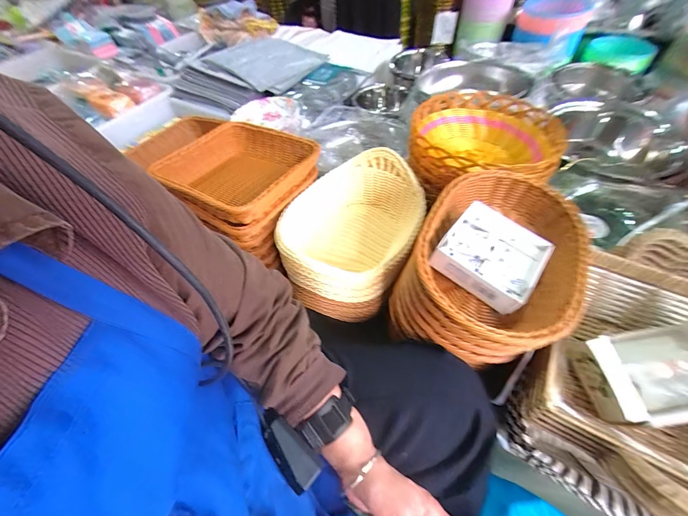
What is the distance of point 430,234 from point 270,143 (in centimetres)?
41.3

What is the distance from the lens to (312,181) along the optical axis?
0.594m

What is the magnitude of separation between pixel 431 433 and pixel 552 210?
1.214 feet

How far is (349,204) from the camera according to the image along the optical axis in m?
0.644

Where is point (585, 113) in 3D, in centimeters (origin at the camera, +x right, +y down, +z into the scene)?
(64.1, -38.4, 77.4)

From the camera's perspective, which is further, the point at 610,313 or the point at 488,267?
the point at 610,313

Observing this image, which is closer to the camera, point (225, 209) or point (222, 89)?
point (225, 209)

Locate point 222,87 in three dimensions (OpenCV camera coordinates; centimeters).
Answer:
(-42.6, -59.9, 102.3)

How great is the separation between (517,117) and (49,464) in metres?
0.828

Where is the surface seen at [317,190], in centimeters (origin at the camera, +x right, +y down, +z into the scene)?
(-5.4, -13.9, 60.0)

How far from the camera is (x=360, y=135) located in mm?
888

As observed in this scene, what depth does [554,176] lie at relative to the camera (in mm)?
604

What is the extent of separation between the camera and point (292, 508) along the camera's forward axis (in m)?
0.295

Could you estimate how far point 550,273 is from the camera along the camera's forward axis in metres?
0.413

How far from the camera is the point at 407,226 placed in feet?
1.866

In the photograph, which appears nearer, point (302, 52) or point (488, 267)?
point (488, 267)

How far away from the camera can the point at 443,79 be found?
33.35 inches

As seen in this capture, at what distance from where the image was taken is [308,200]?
0.583 meters

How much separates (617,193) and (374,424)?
2.194 ft

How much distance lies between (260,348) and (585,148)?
3.240ft

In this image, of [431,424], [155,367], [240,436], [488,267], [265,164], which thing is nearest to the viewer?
[155,367]

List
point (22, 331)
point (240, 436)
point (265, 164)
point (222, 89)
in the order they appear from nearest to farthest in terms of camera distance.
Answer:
point (22, 331) → point (240, 436) → point (265, 164) → point (222, 89)

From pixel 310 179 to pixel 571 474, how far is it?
1.928ft
